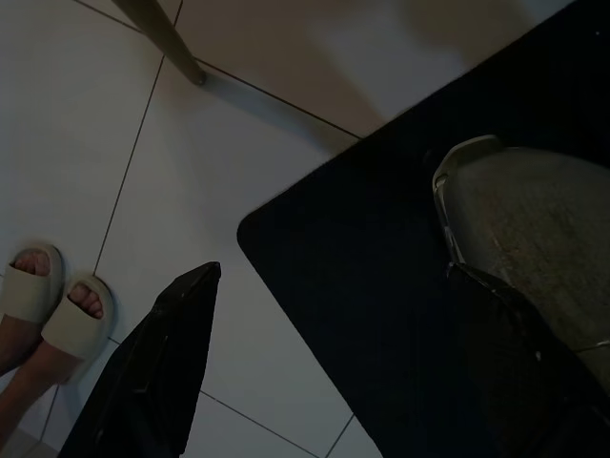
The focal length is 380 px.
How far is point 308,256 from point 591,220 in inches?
17.37

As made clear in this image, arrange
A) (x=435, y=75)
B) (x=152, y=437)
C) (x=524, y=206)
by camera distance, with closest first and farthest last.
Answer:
1. (x=152, y=437)
2. (x=524, y=206)
3. (x=435, y=75)

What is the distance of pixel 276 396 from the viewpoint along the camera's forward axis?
603 mm

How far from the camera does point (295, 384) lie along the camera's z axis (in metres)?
0.594

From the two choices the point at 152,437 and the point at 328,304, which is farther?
the point at 328,304

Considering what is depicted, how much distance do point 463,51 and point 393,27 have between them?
0.090 m

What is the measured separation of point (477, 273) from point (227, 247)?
1.589 feet

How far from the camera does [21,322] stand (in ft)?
1.862

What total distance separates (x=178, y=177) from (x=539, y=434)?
0.535 metres

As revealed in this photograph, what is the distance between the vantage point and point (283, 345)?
58.0 centimetres

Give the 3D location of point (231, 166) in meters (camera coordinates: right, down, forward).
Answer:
(-0.103, -0.087, 0.528)

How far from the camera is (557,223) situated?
114mm

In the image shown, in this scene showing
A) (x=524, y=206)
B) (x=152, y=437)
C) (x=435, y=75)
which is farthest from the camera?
(x=435, y=75)

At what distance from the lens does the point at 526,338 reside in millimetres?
74

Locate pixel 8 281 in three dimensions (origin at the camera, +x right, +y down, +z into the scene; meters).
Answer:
(-0.449, 0.079, 0.571)

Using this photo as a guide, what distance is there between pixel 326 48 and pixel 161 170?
28.0 cm

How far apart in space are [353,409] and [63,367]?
0.454m

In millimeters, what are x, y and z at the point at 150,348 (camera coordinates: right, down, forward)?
(-29, 22, 72)

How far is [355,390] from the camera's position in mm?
587

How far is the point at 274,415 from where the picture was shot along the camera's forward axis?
0.612m

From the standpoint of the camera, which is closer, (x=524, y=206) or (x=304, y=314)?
(x=524, y=206)

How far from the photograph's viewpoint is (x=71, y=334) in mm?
577
